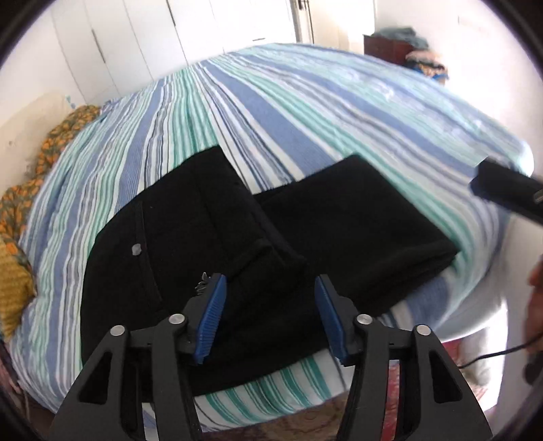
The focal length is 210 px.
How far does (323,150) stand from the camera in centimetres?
30.1

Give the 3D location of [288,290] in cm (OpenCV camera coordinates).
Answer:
(1.4, 4.9, 15.3)

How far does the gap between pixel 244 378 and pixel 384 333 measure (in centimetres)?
12.2

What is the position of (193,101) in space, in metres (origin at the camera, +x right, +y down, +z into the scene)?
(-0.231, -0.375, 0.530)

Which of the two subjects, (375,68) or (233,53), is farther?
(233,53)

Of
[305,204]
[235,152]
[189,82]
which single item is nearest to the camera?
[305,204]

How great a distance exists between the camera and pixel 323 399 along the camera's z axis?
11.8 centimetres

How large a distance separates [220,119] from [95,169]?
37.9 cm

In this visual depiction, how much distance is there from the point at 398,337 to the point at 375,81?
675 millimetres

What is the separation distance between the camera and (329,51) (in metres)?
0.779

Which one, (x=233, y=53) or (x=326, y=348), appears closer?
(x=326, y=348)

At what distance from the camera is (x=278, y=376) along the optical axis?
129mm

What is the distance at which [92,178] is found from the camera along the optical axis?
387 mm

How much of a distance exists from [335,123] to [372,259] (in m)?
0.288

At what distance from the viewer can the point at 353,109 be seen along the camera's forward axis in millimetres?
371

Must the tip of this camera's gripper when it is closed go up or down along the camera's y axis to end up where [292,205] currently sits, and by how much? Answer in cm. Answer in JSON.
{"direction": "up", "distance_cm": 5.6}

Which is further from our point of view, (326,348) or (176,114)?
(176,114)

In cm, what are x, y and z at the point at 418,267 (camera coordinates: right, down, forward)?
(12.7, 3.6, 14.4)

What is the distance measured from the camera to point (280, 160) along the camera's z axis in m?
0.301

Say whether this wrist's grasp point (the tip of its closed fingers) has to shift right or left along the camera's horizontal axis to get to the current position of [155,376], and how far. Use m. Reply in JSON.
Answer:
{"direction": "left", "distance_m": 0.033}

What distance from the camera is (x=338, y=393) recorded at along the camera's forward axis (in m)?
0.119

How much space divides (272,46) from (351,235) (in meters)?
1.507

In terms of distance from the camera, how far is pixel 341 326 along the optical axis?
0.069 meters

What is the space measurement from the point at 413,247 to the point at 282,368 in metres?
0.150

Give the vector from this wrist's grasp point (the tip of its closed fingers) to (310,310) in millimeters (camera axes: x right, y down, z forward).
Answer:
(30, 27, 11)

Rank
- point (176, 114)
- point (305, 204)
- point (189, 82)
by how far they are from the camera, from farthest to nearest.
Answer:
point (189, 82), point (176, 114), point (305, 204)

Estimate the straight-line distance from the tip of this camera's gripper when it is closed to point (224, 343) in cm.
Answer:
6.4
